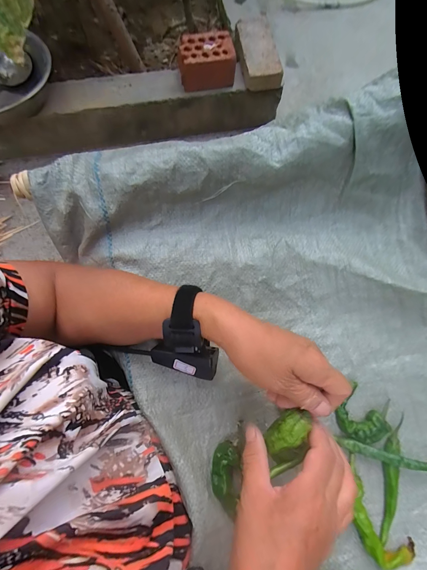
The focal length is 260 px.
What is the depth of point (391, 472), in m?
0.29
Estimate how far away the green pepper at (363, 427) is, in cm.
30.9
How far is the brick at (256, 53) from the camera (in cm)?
82.2
